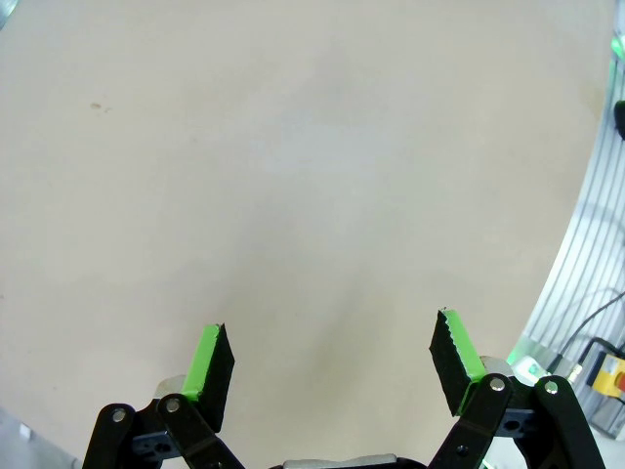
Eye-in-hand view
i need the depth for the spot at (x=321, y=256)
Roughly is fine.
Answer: The camera is 27 cm from the spot at (x=321, y=256).
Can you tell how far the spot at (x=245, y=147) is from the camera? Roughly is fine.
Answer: The camera is 25 cm from the spot at (x=245, y=147).
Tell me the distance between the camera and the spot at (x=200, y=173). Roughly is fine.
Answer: 25 cm.
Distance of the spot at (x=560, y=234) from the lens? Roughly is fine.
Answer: I'd say 30 cm.
